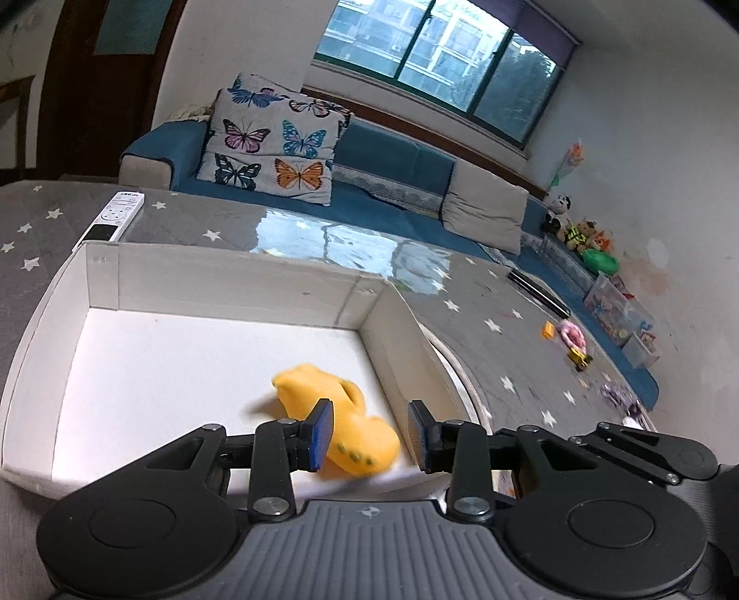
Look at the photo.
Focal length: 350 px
1. 260 centimeters — is the butterfly-print cushion at pixel (x=273, y=143) closer than that to the camera? Return JSON.
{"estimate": true}
2. What is the distance between the camera and the white remote control at pixel (x=113, y=222), in cm? Return JSON.
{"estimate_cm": 30.7}
3. Tell which is farther away: the spot at (x=534, y=388) or the star-patterned grey bench at pixel (x=485, y=323). Return JSON.
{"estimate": "star-patterned grey bench at pixel (x=485, y=323)"}
4. Camera distance of the blue sofa at pixel (x=393, y=162), in cm? Return JSON.
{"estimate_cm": 176.0}
5. From the camera, how far is the spot at (x=272, y=217), in cm? Return JSON.
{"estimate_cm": 48.5}
6. Depth reading at the white box at pixel (x=231, y=286), in cm? Return JSON.
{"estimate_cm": 26.9}
